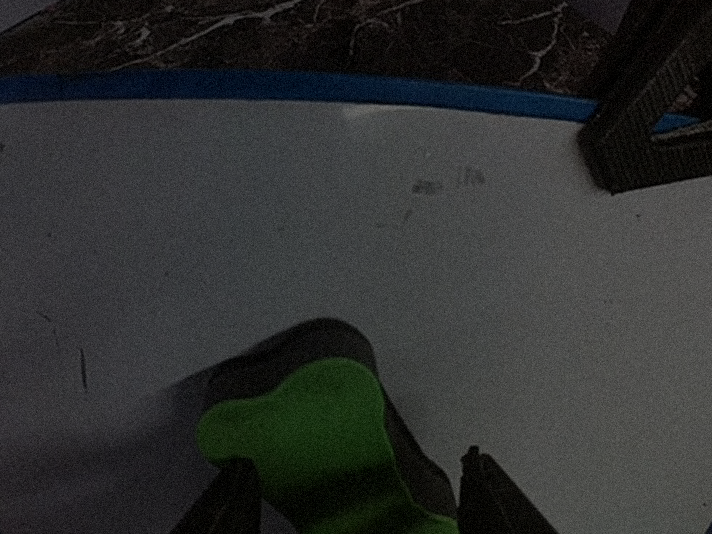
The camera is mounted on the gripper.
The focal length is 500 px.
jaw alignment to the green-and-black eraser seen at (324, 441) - 0.007 m left; 0.009 m up
